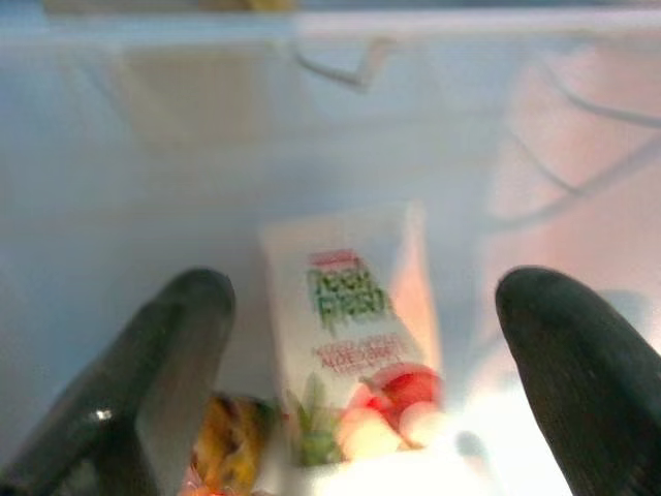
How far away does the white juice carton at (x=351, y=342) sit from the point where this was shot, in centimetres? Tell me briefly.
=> Roughly 17.7 cm from the viewpoint.
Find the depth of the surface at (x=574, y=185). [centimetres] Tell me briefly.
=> Roughly 25.7 cm.
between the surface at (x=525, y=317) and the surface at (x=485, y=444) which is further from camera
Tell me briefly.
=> The surface at (x=485, y=444).
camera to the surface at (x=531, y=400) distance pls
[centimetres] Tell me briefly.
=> 8.3 cm from the camera.
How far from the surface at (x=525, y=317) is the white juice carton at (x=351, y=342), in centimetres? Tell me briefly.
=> 10.1 cm
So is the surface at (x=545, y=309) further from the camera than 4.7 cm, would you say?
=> Yes.
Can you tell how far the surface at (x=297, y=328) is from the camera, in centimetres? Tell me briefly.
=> About 17.4 cm.
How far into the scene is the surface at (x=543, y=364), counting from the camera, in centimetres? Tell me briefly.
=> Somewhere near 7.8 cm.
